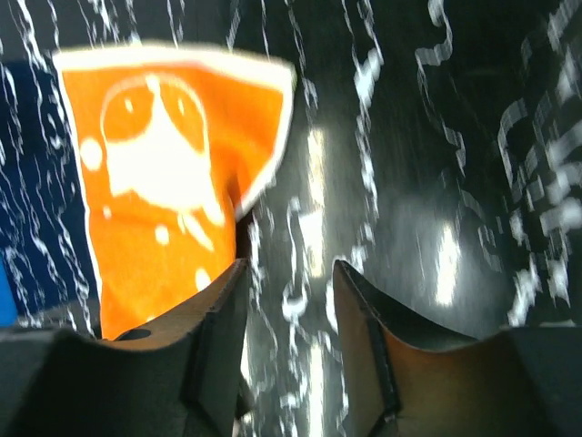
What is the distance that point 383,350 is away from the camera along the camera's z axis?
68 millimetres

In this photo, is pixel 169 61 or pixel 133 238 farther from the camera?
pixel 133 238

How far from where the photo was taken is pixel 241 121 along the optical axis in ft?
0.81

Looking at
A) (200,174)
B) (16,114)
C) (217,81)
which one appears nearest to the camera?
(217,81)

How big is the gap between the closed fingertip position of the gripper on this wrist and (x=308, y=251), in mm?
123

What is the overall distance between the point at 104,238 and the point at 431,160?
0.32 m

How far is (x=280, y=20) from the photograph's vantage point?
227 millimetres

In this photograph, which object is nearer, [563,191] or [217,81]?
[563,191]

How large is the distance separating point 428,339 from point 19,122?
1.518 ft

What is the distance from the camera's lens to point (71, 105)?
0.33 m

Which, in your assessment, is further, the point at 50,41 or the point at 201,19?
the point at 50,41

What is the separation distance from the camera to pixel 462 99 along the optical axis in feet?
0.65

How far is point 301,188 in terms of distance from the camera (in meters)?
0.26

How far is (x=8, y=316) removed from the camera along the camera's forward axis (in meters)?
0.51

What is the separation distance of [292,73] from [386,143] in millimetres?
77

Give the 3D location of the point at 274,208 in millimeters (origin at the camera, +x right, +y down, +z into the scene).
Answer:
(-16, -10, 274)

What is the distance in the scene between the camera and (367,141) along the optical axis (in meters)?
0.23

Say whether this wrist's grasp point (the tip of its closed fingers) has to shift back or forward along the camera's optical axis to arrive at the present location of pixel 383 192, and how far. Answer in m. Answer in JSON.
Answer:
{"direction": "forward", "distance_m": 0.084}

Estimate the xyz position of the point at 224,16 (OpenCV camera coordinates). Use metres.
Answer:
(-0.048, -0.141, 0.242)

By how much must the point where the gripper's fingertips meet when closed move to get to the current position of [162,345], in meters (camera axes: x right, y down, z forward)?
(-0.022, 0.003, -0.086)

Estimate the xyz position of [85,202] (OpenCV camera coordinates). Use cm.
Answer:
(-21.7, -2.1, 36.6)

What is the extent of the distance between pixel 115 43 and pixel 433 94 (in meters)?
0.25

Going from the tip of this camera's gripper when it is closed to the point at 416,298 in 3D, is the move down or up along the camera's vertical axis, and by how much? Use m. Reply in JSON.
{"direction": "down", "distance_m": 0.033}

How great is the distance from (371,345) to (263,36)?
22.1 cm

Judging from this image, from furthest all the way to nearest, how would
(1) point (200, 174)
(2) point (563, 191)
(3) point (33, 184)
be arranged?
(3) point (33, 184) > (1) point (200, 174) > (2) point (563, 191)

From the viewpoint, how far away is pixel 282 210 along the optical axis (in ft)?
0.89

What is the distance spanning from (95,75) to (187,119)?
4.63 inches
